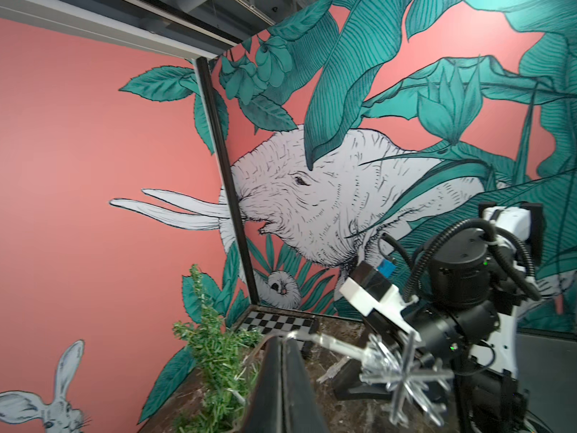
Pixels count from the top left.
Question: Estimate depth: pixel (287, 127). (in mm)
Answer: Pixel (287, 127) is at a depth of 815 mm.

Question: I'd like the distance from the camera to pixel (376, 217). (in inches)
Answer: Pixel (376, 217) has a depth from the camera of 30.6 in.

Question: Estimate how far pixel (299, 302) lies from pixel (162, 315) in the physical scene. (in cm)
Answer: Measured point to point, pixel (162, 315) and pixel (299, 302) are 52.2 cm apart.

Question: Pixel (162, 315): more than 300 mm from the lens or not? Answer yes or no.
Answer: Yes.

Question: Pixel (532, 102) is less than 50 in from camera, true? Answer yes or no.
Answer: Yes.

